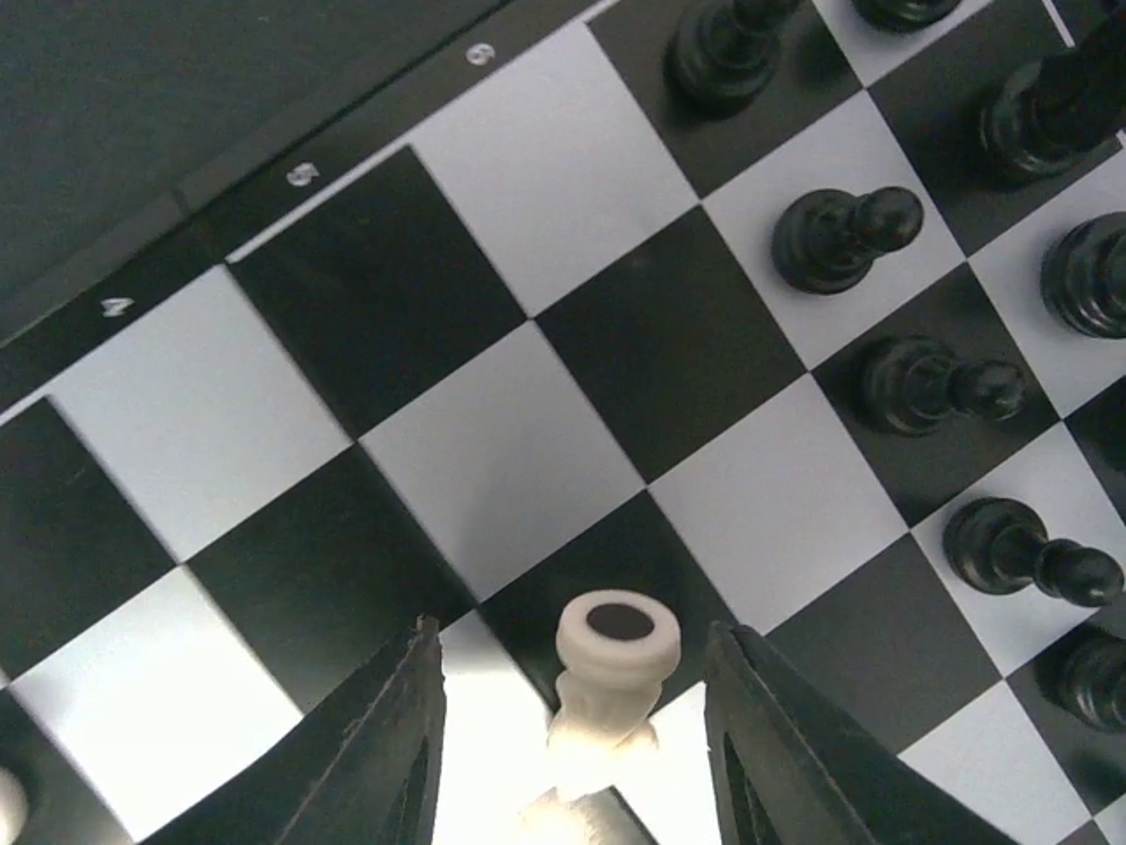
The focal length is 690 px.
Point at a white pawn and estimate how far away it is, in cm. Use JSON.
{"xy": [616, 638], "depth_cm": 9.6}
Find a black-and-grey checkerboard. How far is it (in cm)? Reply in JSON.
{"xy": [482, 365], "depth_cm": 10.5}
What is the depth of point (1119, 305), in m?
0.103
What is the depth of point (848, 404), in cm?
10.9
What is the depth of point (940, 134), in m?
0.107
